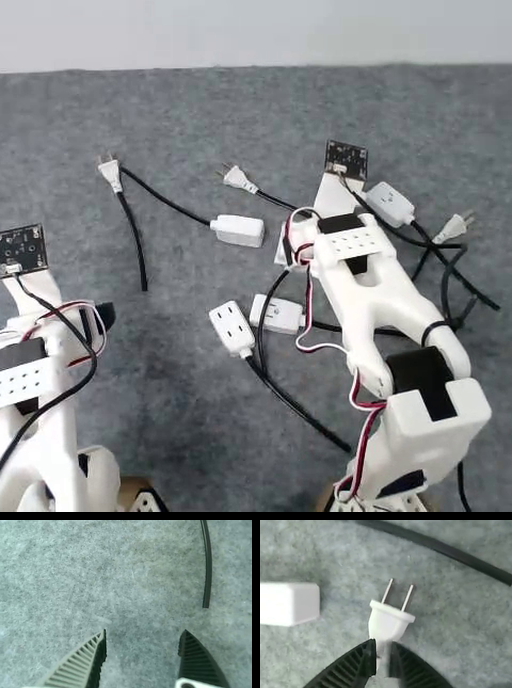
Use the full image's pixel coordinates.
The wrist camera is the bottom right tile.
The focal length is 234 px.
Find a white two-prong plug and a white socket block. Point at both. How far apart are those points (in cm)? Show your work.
White two-prong plug: at (391, 620), depth ≈ 12.3 cm
White socket block: at (273, 603), depth ≈ 11.5 cm
Difference across the image ≈ 5.8 cm
Depth difference = 12.3 - 11.5 = 0.8 cm
Straight-line distance = sqrt(difference across the image^2 + depth difference^2) = sqrt(5.8^2 + 0.8^2) = 5.9 cm
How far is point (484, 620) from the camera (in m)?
0.128
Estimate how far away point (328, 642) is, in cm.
14.4
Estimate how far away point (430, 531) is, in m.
0.127
